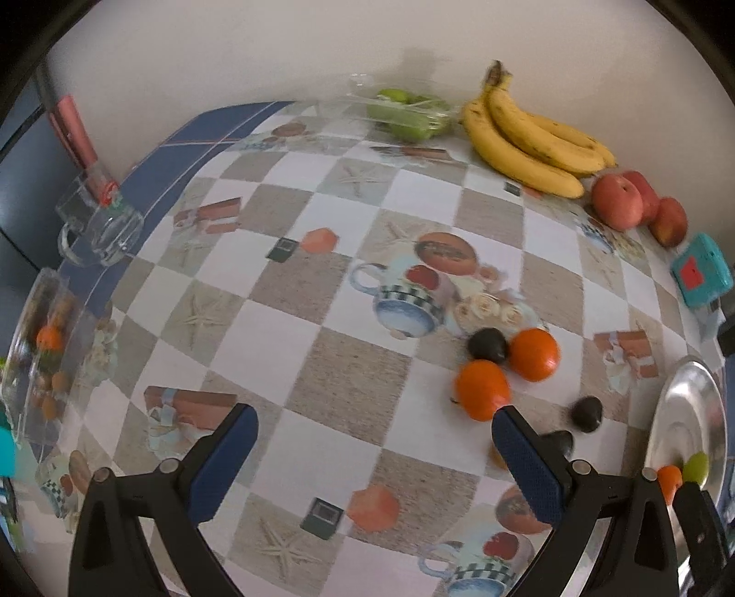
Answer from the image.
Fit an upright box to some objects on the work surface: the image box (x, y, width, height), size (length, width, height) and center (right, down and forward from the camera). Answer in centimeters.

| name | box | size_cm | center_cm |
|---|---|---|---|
| dark round fruit | [571, 396, 32, 37] | [2.5, 2.4, 1.7] | [15.2, 7.8, 14.2] |

